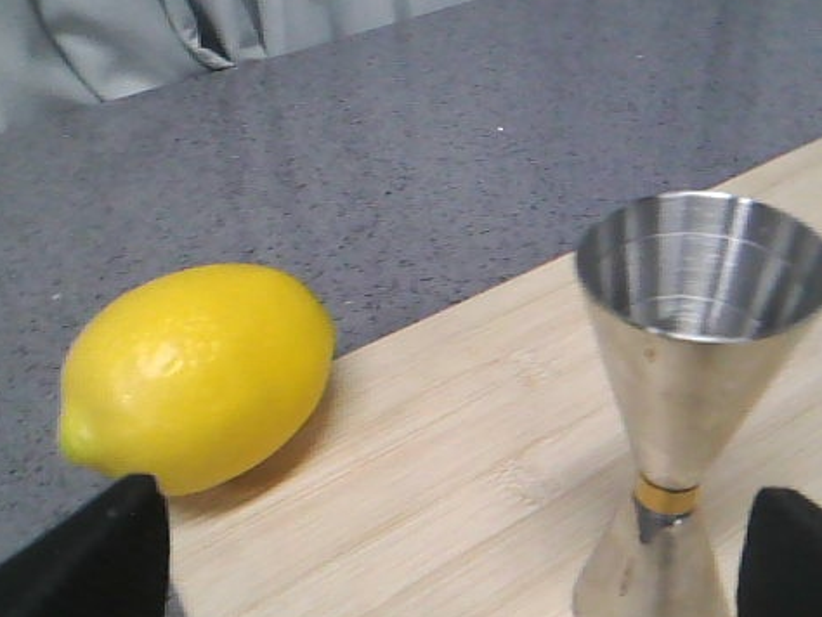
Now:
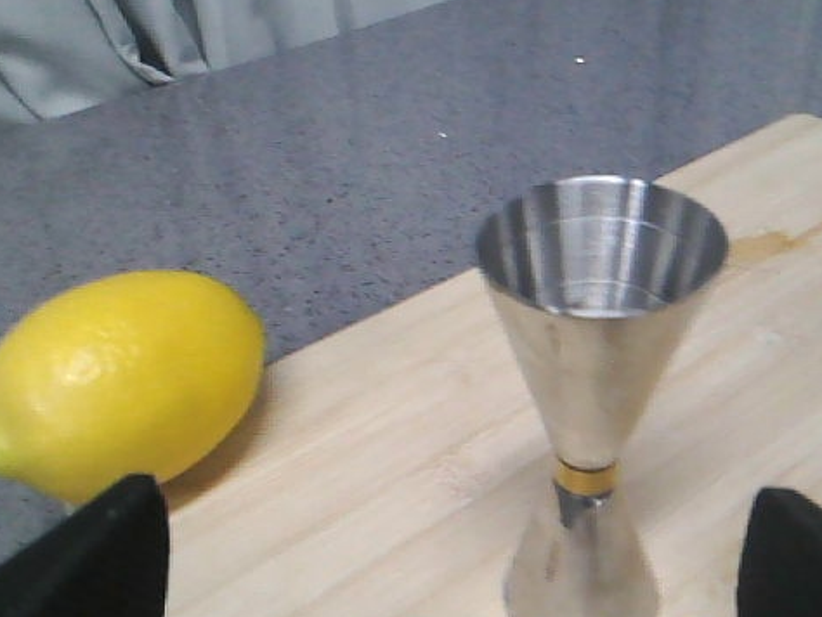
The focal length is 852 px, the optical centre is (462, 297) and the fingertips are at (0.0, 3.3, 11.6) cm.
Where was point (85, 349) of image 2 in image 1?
[168, 342]
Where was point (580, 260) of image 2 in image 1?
[676, 276]
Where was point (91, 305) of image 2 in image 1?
[172, 298]
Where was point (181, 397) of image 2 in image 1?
[258, 392]
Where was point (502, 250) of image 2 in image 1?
[599, 262]
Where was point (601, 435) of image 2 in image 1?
[689, 457]
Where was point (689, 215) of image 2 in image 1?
[798, 239]
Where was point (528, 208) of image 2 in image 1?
[629, 221]
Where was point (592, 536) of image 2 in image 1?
[669, 555]
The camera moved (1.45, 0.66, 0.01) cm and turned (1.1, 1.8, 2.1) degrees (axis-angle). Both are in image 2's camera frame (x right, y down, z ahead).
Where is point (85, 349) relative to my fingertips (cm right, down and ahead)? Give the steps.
In image 1: (168, 342)
Lens distortion: small
Without the rotation = (168, 342) rotated by (-1.1, -1.8, -2.1) degrees = (139, 370)
Parallax in x = 139 - 85 = 54 px
Pixels from centre = 139 - 462 = -323 px
Depth = (focal length * move right - pixels from centre * move ahead) / parallax = (852 * 1.45 - (-323) * 0.01) / 54 = (1235.4 - (-3.23)) / 54 = 1238.63 / 54 = 22.9 cm
Right of the camera = (x - centre x) * depth / focal length = (85 - 462) * 22.9 / 852 = -10.1 cm
Down from the camera = (y - centre y) * depth / focal length = (349 - 297) * 22.9 / 852 = 1.4 cm
Offset = (right, down, depth) - fingertips = (-10.1, 1.4, 22.9) - (0.0, 3.3, 11.6) = (-10.1, -1.9, 11.3) cm
Between the fingers? no
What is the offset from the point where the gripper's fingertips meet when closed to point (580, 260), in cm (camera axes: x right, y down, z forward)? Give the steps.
In image 1: (676, 276)
Lens distortion: small
Without the rotation = (676, 276) rotated by (-1.1, -1.8, -2.1) degrees = (647, 285)
Parallax in x = 647 - 580 = 67 px
Pixels from centre = 647 - 462 = 185 px
Depth = (focal length * move right - pixels from centre * move ahead) / parallax = (852 * 1.45 - 185 * 0.01) / 67 = (1235.4 - 1.85) / 67 = 1233.55 / 67 = 18.4 cm
Right of the camera = (x - centre x) * depth / focal length = (580 - 462) * 18.4 / 852 = 2.5 cm
Down from the camera = (y - centre y) * depth / focal length = (260 - 297) * 18.4 / 852 = -0.8 cm
Offset = (right, down, depth) - fingertips = (2.5, -0.8, 18.4) - (0.0, 3.3, 11.6) = (2.5, -4.1, 6.8) cm
Between the fingers? no
